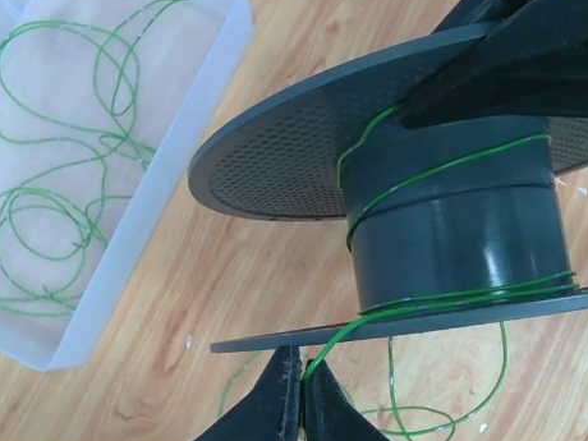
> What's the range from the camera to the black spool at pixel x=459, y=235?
180 millimeters
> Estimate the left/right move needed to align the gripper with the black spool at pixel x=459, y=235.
50 millimeters right
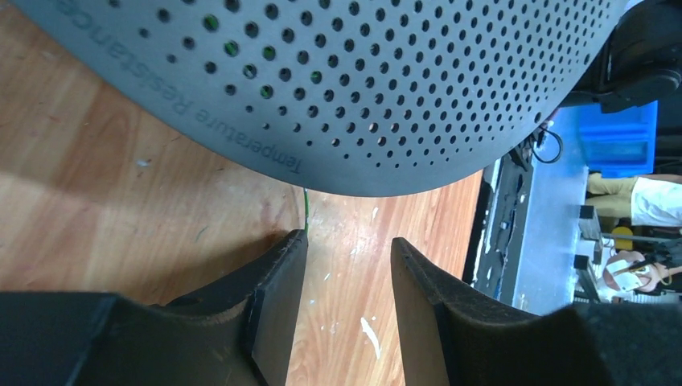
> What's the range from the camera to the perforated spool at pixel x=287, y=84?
85 millimeters
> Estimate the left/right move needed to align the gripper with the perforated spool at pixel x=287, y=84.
14 millimeters left
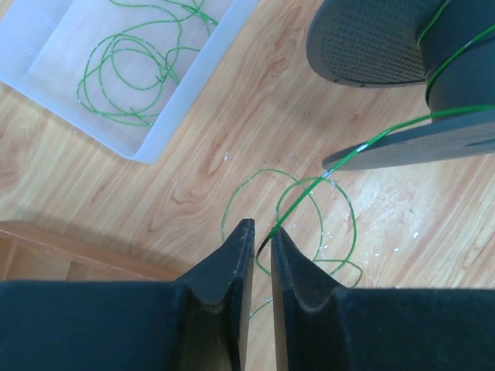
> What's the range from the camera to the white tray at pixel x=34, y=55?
351 millimeters
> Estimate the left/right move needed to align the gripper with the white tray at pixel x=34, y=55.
247 millimeters left
